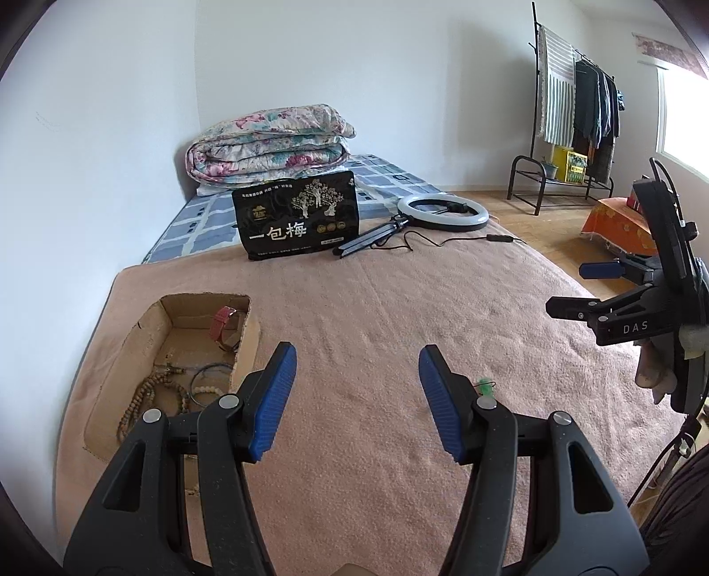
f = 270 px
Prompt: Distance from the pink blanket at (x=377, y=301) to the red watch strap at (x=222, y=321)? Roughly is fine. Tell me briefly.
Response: About 23 cm, straight-line.

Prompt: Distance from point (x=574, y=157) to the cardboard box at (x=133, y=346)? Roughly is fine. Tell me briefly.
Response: About 265 cm, straight-line.

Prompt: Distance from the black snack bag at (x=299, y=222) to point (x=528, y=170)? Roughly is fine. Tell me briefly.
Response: About 219 cm, straight-line.

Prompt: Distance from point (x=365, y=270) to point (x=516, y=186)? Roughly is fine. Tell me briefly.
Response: About 221 cm, straight-line.

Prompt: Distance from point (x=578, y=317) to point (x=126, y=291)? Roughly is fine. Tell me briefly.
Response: About 72 cm, straight-line.

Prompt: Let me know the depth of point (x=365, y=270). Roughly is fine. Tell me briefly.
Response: The camera is 50 cm from point (x=365, y=270).

